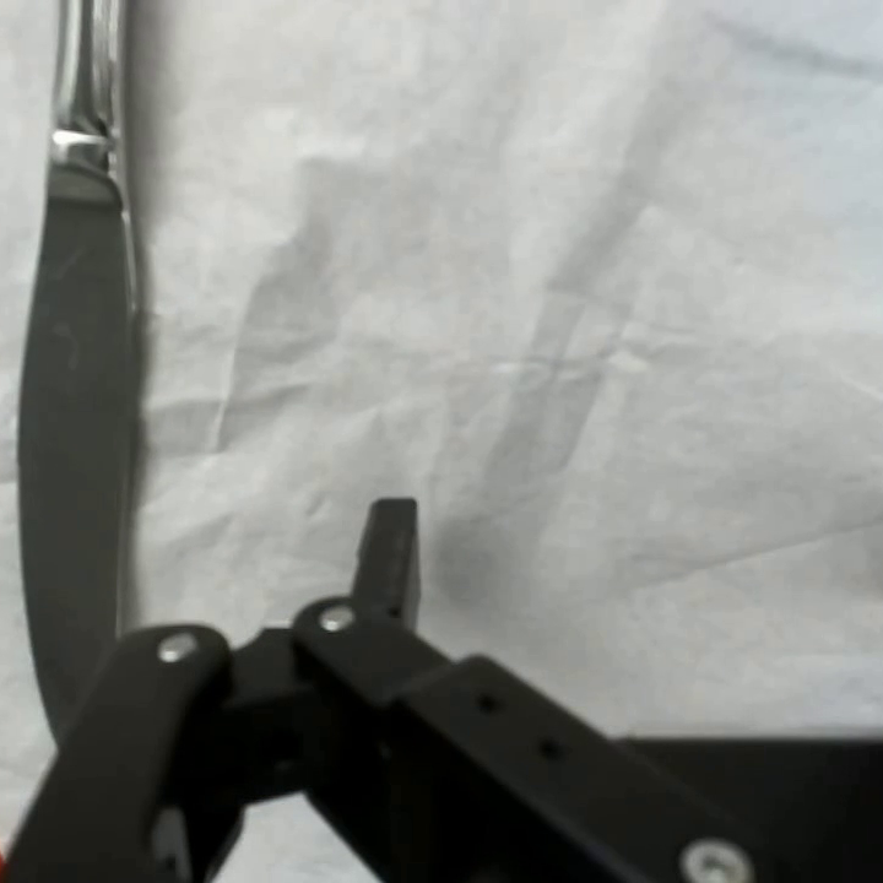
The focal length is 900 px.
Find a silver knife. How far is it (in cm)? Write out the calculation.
Pixel: (82, 353)
Edge pixels: (23, 365), (138, 371)
Size in pixels = √((138 − 23)² + (371 − 365)²) = 115 px
True size ≈ 2.2 cm
Distance = focal length × true size / size in pixels = 900 × 2.2 / 115 = 17.2 cm
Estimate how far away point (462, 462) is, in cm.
16.7
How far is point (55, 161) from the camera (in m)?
0.156
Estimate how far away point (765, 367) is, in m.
0.159
